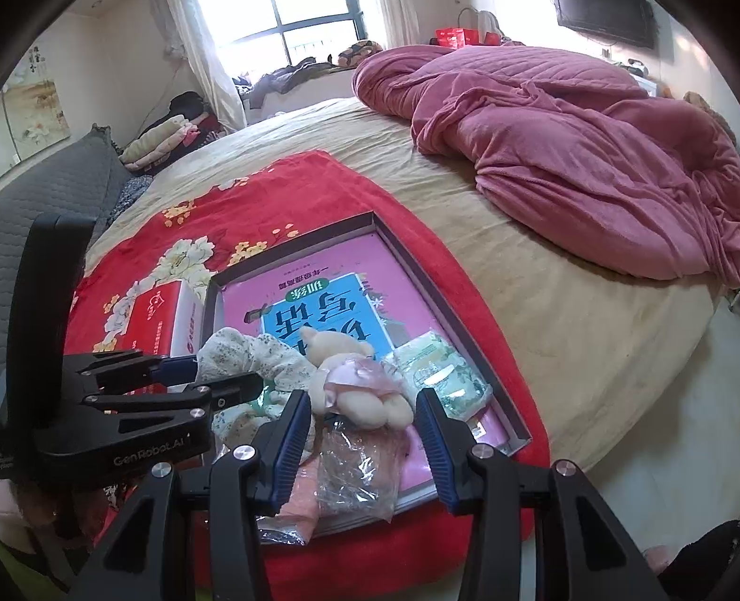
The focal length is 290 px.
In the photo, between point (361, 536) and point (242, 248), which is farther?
point (242, 248)

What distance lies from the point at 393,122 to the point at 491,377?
873 millimetres

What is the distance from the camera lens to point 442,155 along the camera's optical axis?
538mm

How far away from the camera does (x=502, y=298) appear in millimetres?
268

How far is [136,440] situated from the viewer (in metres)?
0.07

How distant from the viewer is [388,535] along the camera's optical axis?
0.15 m

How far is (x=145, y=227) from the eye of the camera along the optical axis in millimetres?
558

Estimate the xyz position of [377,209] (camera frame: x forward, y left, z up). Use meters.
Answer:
(0.400, -0.011, 0.131)

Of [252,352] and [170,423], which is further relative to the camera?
[252,352]

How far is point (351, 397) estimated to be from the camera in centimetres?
16.3

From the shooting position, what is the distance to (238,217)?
50.2cm

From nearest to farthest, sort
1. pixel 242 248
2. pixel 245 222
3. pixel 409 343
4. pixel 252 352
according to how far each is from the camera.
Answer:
pixel 252 352 → pixel 409 343 → pixel 242 248 → pixel 245 222

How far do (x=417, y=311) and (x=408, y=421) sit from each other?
126mm

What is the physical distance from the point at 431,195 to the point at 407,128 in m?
0.45

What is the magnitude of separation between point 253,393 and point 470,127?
44.6cm

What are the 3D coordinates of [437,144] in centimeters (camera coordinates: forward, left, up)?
(48.8, -12.9, 30.2)

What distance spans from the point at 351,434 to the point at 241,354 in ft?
0.31

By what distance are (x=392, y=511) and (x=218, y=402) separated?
0.11 m

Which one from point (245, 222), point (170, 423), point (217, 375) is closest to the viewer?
point (170, 423)

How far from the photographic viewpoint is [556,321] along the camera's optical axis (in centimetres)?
23.9

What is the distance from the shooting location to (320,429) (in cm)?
17.0

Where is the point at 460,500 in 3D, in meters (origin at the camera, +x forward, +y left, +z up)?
(0.061, -0.025, -0.053)

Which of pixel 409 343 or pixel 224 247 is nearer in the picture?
pixel 409 343
